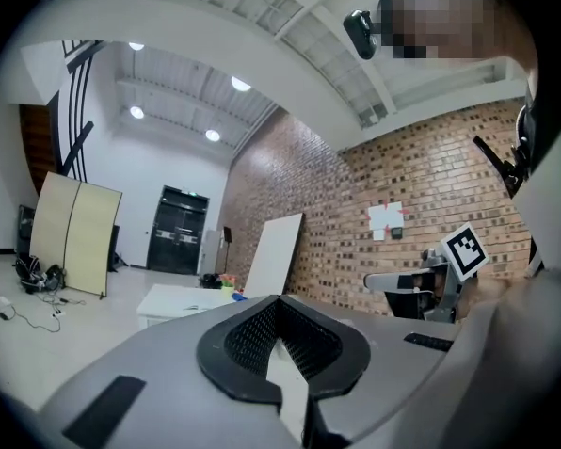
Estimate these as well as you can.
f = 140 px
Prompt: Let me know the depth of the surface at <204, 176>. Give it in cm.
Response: About 560.8 centimetres.

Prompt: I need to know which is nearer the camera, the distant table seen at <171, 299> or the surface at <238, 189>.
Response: The distant table seen at <171, 299>.

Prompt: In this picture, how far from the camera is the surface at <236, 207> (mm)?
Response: About 4149 millimetres.

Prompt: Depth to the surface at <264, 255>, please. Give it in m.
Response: About 2.093 metres.

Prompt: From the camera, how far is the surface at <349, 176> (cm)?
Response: About 146.2 centimetres.

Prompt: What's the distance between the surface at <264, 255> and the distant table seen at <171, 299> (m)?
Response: About 1.417 metres.

